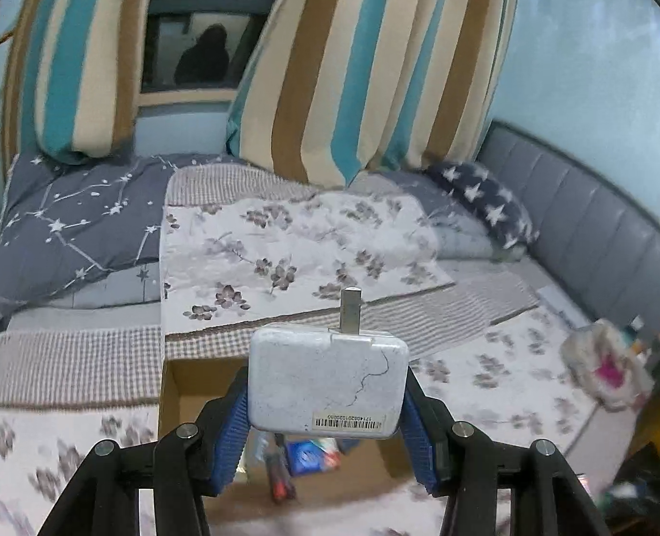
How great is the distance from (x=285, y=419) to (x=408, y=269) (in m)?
0.84

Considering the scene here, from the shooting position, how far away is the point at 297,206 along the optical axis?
80.2cm

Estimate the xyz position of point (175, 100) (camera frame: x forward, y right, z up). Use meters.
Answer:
(0.777, -0.501, 0.573)

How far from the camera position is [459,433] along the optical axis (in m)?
0.07

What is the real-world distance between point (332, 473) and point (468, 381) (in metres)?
0.38

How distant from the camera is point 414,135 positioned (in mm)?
1226

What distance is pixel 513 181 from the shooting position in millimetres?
1239

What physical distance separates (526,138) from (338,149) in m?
1.00

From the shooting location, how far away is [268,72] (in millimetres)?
832

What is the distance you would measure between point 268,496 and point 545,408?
66.4cm

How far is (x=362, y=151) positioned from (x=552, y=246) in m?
0.96

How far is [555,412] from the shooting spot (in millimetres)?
524

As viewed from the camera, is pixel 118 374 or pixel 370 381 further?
pixel 118 374

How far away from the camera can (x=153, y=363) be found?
453 mm

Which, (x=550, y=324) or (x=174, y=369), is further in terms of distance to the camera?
(x=550, y=324)

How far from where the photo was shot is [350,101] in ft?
3.23

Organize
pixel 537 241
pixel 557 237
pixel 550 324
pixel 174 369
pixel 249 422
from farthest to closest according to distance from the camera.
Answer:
pixel 537 241 > pixel 557 237 > pixel 550 324 > pixel 174 369 > pixel 249 422

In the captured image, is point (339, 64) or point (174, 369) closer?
point (174, 369)

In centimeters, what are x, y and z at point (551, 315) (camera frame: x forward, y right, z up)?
(88.1, 83.9, -15.4)

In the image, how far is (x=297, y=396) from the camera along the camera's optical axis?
9.4 centimetres

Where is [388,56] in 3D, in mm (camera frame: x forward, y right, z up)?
(905, 223, 813)

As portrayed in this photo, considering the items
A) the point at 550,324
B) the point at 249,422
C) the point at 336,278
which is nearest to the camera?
the point at 249,422

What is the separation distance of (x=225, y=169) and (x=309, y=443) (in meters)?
0.81
